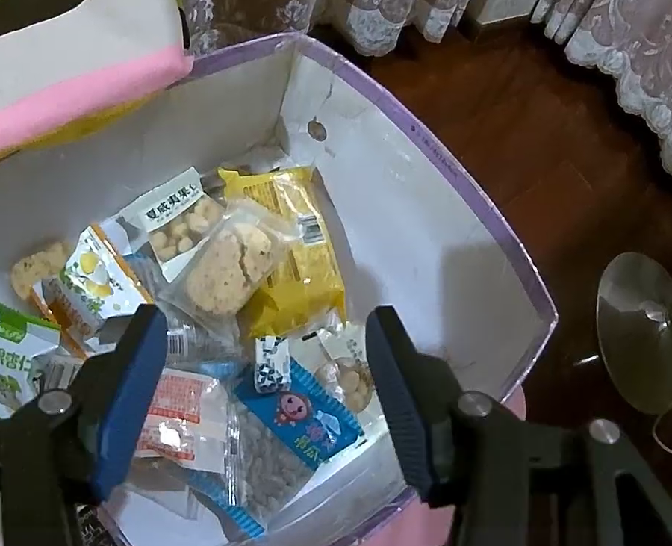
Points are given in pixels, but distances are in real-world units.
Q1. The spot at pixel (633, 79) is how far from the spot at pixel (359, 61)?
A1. 949 mm

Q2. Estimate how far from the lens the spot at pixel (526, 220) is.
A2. 1063 mm

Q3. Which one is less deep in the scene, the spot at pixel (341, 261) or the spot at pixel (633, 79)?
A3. the spot at pixel (341, 261)

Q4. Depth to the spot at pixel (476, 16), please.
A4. 1186 mm

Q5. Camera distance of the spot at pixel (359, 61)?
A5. 1070 mm

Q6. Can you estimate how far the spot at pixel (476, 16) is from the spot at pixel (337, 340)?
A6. 1265 mm

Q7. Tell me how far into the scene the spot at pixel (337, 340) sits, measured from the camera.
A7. 306 mm

